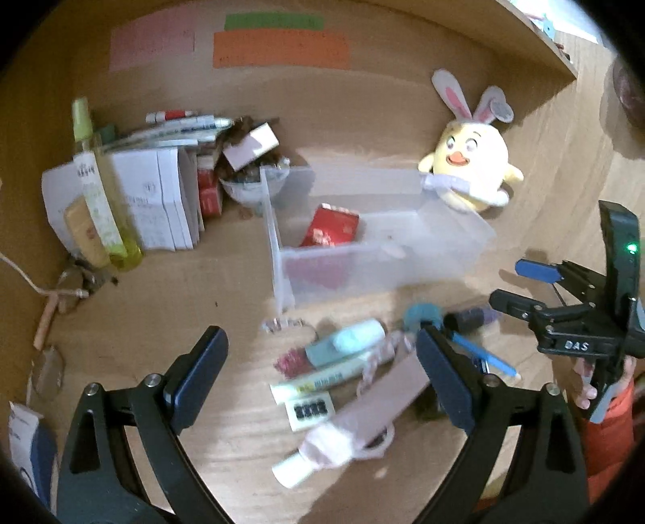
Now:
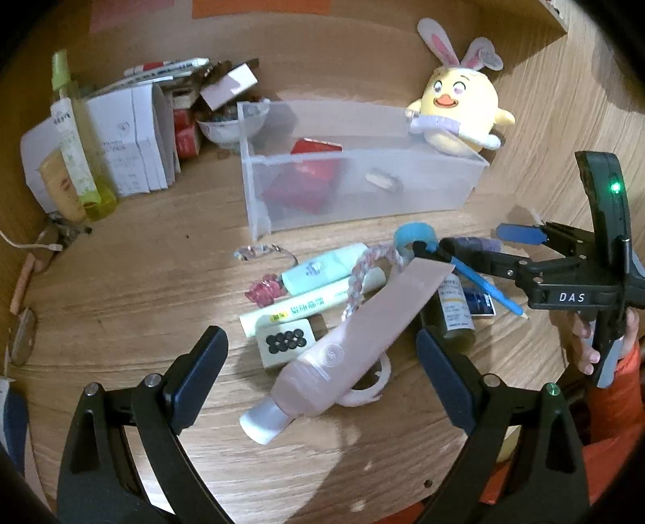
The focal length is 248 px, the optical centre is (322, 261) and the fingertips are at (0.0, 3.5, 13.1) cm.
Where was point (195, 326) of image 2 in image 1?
[228, 390]
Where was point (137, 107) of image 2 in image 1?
[163, 171]
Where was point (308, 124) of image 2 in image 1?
[325, 185]
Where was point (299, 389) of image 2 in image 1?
[322, 449]
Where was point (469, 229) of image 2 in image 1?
[474, 294]
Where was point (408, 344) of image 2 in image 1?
[411, 414]
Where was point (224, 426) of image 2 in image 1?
[255, 472]
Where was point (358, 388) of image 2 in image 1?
[368, 447]
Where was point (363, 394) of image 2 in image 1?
[372, 451]
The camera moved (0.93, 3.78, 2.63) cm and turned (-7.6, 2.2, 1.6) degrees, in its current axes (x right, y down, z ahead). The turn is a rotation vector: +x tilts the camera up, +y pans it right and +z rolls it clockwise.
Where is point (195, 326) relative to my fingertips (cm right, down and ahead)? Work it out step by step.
Same point in image 1: (228, 390)
Lens distortion: noticeable, but triangulation still works here
Corrected for the turn = (228, 390) rotated by (7.6, -2.2, -1.6) degrees = (226, 355)
Disparity in x = 226 - 195 = 31 px
Pixels from centre = 226 - 322 = -96 px
Depth = (focal length * move right - pixels from centre * move ahead) / disparity = (248 * 0.93 - (-96) * 2.63) / 31 = (230.64 - (-252.48)) / 31 = 483.12 / 31 = 15.6 cm
Right of the camera ≈ -9.1 cm
Down from the camera ≈ 4.7 cm
From the fingertips = (right, down, depth) - fingertips = (-9.1, 4.7, 15.6) - (0.0, 3.5, 13.1) = (-9.1, 1.2, 2.5) cm
If I closed now, would that point be between the fingertips? no
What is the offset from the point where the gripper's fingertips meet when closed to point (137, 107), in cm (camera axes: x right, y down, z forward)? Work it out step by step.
Same point in image 1: (163, 171)
Lens distortion: too large to triangulate
Depth ≈ 15.9 cm
Right of the camera ≈ -18.4 cm
Down from the camera ≈ -15.3 cm
From the fingertips = (right, down, depth) - fingertips = (-18.4, -15.3, 15.9) - (0.0, 3.5, 13.1) = (-18.4, -18.8, 2.8) cm
If I closed now, would that point be between the fingertips? no
